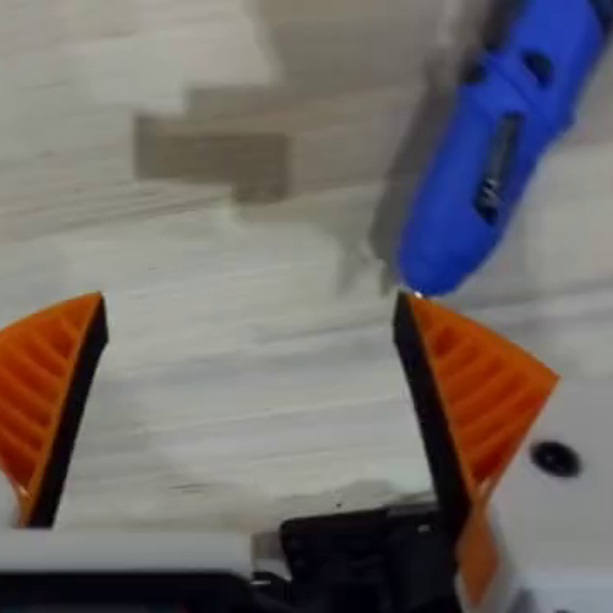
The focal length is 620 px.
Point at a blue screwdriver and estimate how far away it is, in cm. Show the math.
Position in the image: (549, 34)
Opposite edges: (453, 113), (541, 155)
Size in pixels = sqrt((541 - 453)^2 + (155 - 113)^2) = 98 px
Real size: about 4.4 cm
Distance from the camera = focal length * real size / size in pixels = 620 * 4.4 / 98 = 27.8 cm
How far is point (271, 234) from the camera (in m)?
0.34
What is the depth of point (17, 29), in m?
0.30
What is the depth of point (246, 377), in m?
0.39
